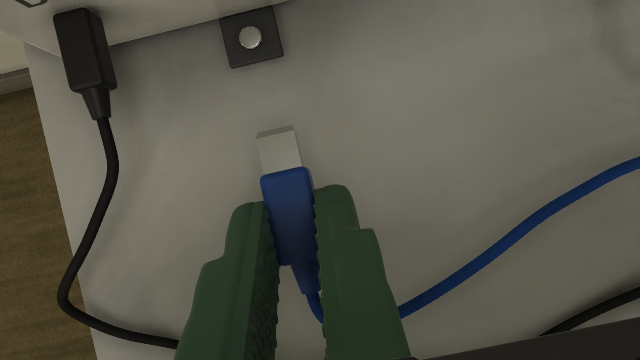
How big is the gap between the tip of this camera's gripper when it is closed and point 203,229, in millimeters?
77

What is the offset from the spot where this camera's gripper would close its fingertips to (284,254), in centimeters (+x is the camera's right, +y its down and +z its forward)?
(-0.3, 0.9, -0.8)

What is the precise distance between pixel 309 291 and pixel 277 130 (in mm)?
49

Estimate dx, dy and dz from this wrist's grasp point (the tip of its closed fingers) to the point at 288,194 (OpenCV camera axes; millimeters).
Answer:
(-2, -9, -8)

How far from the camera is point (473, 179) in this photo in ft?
0.688

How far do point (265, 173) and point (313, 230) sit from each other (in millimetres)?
22

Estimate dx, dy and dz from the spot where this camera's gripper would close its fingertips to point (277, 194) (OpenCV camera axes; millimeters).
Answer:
(-5, -9, -8)

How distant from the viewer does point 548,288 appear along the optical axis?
0.209m

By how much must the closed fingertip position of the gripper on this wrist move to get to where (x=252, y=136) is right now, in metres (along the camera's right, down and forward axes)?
(-0.022, -0.032, 0.061)

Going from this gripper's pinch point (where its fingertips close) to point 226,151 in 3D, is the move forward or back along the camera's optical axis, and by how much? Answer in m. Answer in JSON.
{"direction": "forward", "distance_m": 0.062}

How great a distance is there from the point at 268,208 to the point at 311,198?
13 mm

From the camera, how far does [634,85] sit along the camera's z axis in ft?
0.679

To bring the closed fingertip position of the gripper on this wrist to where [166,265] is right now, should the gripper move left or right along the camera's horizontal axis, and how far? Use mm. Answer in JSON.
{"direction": "left", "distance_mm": 60}

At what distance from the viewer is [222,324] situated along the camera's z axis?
3.83 inches

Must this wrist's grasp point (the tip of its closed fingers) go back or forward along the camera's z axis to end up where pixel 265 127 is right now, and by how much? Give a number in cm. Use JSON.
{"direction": "forward", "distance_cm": 6.1}

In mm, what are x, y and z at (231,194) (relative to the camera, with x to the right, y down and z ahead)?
(-39, 6, 214)

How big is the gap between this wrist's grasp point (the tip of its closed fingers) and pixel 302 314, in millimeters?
76

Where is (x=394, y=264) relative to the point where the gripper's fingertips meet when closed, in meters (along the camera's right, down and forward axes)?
(0.039, 0.024, 0.059)

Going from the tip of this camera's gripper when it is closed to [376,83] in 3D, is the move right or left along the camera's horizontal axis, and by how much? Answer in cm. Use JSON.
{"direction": "right", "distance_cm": 3.2}

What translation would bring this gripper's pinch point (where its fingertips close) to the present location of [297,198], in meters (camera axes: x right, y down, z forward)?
(0.001, -0.007, -0.008)
